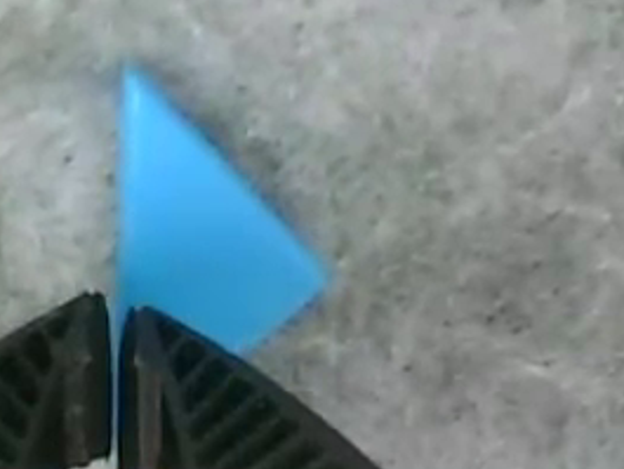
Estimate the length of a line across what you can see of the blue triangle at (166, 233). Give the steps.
Physical size ≈ 1.9 cm
Endpoints: (118, 279), (235, 170)
Apparent size = √((235 - 118)² + (279 - 170)²) = 160 px
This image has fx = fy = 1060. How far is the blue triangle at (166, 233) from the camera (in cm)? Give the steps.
Distance = focal length · physical size / apparent size = 1060 · 1.9 / 160 = 12.6 cm
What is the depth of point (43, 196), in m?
0.125
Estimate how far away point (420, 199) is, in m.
0.130
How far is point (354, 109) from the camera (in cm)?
12.6
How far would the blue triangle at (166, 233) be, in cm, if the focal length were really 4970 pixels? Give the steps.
Distance = focal length · physical size / apparent size = 4970 · 1.9 / 160 = 59.0 cm
